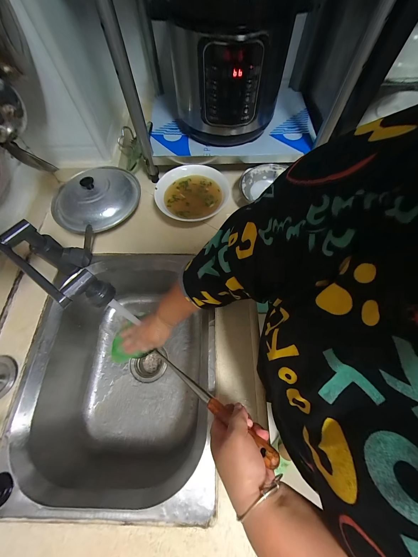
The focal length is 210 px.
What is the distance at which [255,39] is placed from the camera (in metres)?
0.398

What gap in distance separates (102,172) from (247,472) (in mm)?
718

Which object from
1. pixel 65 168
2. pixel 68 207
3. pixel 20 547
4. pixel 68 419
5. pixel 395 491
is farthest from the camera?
pixel 65 168

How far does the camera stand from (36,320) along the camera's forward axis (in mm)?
485

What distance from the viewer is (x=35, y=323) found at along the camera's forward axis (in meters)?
0.482

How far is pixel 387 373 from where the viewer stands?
0.160 m

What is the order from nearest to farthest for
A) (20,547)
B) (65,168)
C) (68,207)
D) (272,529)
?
(272,529), (20,547), (68,207), (65,168)

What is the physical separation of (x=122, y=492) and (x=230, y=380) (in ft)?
0.875

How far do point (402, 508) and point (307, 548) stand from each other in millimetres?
118

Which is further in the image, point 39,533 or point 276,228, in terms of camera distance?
point 39,533

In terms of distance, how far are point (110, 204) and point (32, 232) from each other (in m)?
0.182

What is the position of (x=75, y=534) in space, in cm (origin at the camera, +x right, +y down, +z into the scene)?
(-21.2, 40.8, 33.5)

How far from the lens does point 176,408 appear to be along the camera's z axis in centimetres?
56.9

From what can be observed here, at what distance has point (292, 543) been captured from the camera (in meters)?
0.194

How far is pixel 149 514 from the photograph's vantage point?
34.3 cm

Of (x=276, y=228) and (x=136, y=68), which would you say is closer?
(x=276, y=228)

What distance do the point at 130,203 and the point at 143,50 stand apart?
520mm

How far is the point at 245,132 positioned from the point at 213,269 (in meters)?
0.435

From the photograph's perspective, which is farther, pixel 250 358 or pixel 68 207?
pixel 68 207

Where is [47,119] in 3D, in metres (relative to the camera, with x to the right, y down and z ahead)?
(-0.402, -0.396, 0.522)

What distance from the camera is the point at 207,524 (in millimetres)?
335

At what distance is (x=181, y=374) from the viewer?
0.416m

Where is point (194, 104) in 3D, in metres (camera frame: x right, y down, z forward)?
(-0.038, -0.444, 0.538)
